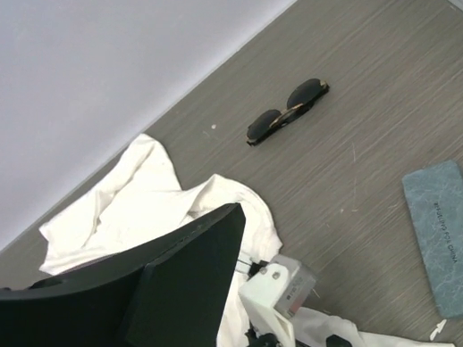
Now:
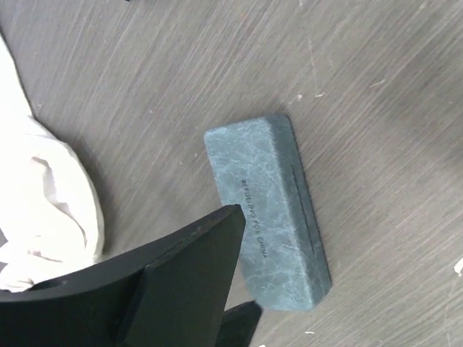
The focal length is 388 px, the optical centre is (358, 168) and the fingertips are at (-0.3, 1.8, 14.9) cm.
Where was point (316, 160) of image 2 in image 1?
[344, 251]
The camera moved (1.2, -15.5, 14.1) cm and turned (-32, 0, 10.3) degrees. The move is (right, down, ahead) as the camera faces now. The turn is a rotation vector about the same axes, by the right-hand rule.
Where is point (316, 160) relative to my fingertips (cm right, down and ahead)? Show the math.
Same point in image 1: (344, 251)
Lens distortion: small
Without the rotation = (344, 251) rotated by (32, 0, -10.3) degrees = (339, 30)
Shift in y = 30 − 160 = -130 px
Pixels from centre = 30 − 168 = -138 px
Depth = (focal length × move down − pixels from centre × move ahead) ÷ shift = (388 × (-15.5) − (-138) × 14.1) ÷ (-130) = (-6014 − (-1945.8)) ÷ (-130) = -4068.2 ÷ (-130) = 31.3 cm
Right of the camera = (x − centre x) × depth ÷ focal length = (316 − 358) × 31.3 ÷ 388 = -3.4 cm
Down from the camera = (y − centre y) × depth ÷ focal length = (160 − 168) × 31.3 ÷ 388 = -0.6 cm
Offset = (right, down, depth) − fingertips = (-3.4, -0.6, 31.3) − (-0.3, 1.8, 14.9) = (-3.1, -2.4, 16.4) cm
Between the fingers? no
